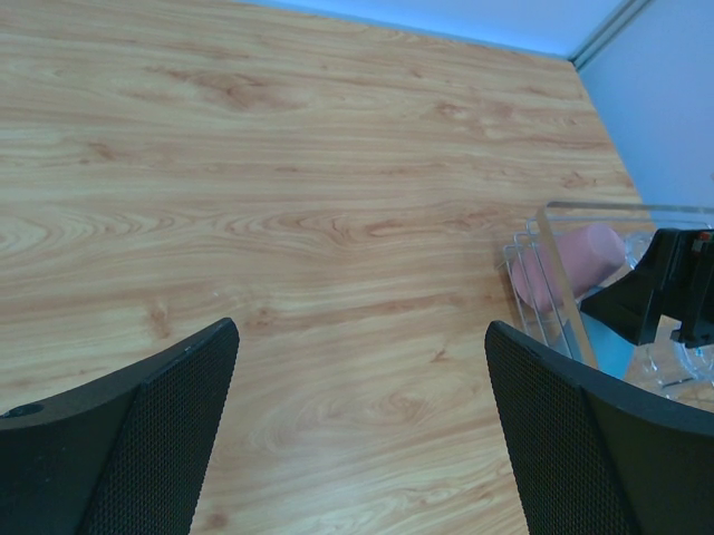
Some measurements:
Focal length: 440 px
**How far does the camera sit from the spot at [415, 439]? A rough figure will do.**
17 inches

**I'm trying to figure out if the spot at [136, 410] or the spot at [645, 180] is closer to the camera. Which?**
The spot at [136, 410]

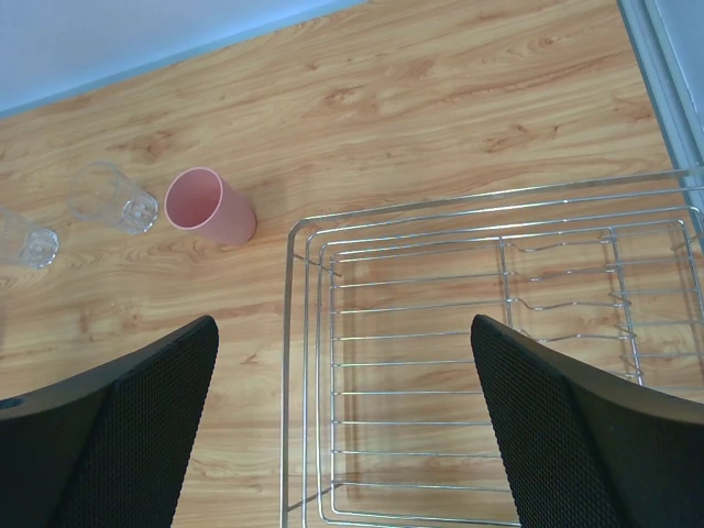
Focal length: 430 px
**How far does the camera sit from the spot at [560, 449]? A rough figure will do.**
3 inches

